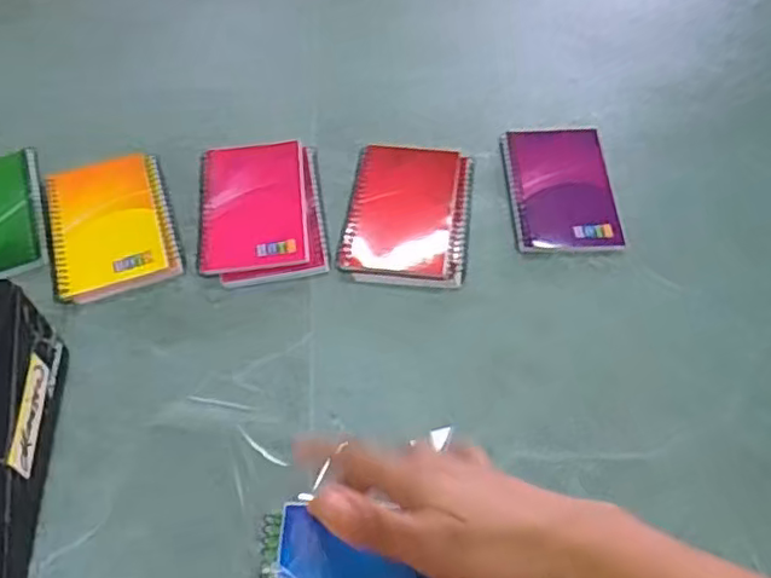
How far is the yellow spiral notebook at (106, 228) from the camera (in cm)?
57.3
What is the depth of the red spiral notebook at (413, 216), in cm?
57.4
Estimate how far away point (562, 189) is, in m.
0.584
